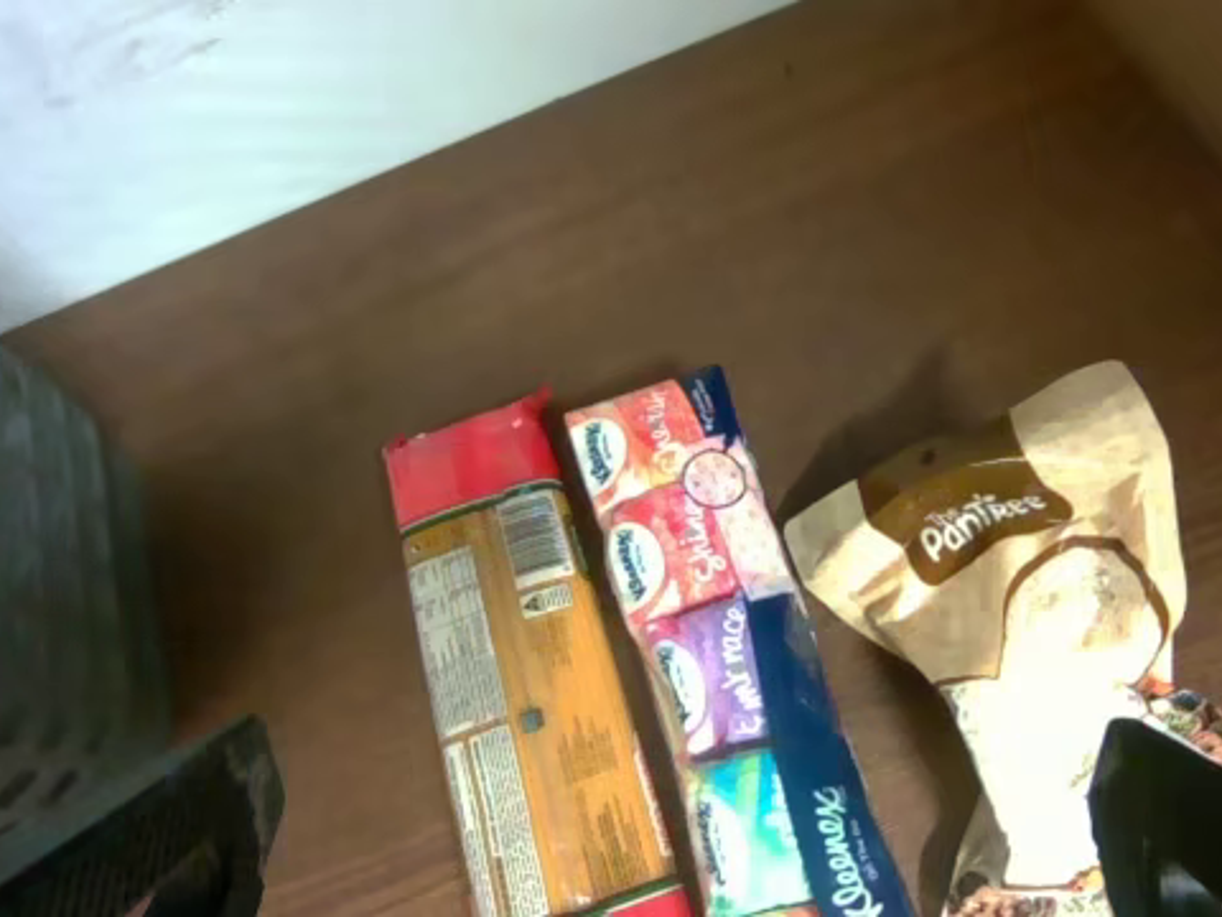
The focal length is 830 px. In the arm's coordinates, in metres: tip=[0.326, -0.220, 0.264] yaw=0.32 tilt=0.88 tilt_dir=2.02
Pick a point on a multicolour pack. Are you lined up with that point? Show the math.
Multicolour pack: at (787, 844)
Spot straight below the gripper: (780, 815)
Gap right in the image: about 0.002 m
Gap up in the image: about -0.009 m
Image right, in the arm's axes = (cos(yaw), sin(yaw)) = (cos(0.32), sin(0.32)) = (0.949, 0.315)
Image up, in the arm's axes = (-sin(yaw), cos(yaw)) = (-0.315, 0.949)
Move = gap right * image right + gap up * image up = 0.002 * (0.949, 0.315) + (-0.009) * (-0.315, 0.949) = (0.005, -0.008) m
Target = tip + move = (0.326, -0.220) + (0.005, -0.008) = (0.331, -0.228) m
Distance to move = sqrt(0.005^2 + (-0.008)^2) = 0.009 m
Lined up (within 0.02 m)? 0.009 < 0.02, so yes
